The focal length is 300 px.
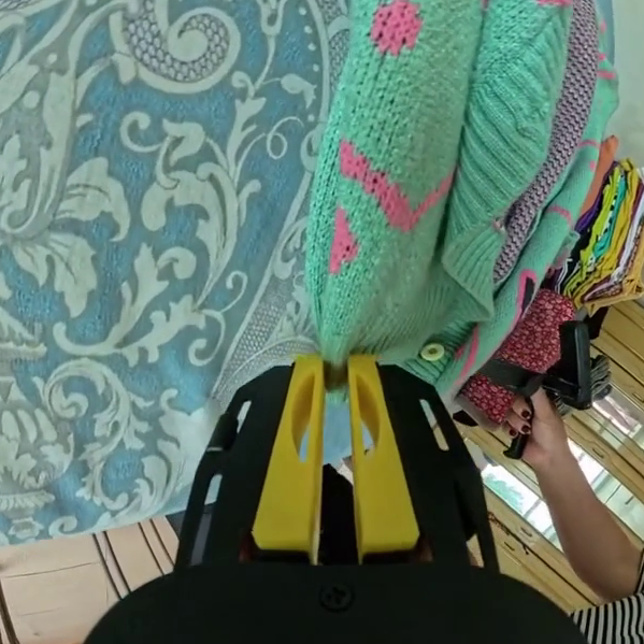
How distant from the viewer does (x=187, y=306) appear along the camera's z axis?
14.5 centimetres

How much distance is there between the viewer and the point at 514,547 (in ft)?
4.738

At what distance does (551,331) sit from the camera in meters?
0.660

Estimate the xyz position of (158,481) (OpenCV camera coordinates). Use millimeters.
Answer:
(-122, 111, 182)

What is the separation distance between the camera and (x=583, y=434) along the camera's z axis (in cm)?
131.6

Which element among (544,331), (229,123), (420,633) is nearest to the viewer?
(420,633)

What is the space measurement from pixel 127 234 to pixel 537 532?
2462mm

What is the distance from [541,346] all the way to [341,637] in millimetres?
856

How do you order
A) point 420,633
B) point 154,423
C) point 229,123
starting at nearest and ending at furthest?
point 420,633 < point 229,123 < point 154,423

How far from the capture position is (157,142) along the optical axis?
0.098 metres

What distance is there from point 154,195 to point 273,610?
0.139m

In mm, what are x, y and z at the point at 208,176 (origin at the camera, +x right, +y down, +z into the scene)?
(-49, -63, 119)

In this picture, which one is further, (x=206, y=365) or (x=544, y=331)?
(x=544, y=331)

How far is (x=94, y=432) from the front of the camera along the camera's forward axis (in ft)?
0.439

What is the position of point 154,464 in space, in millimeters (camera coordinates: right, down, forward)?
(-117, 94, 174)

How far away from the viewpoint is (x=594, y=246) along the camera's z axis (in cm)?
60.6

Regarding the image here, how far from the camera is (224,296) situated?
0.505ft

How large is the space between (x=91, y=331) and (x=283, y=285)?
0.336 feet

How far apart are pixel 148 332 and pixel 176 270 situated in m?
0.035

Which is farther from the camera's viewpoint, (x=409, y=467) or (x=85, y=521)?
(x=85, y=521)

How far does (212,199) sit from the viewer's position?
12.5cm

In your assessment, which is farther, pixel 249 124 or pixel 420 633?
pixel 249 124

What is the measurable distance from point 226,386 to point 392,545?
15.1 centimetres
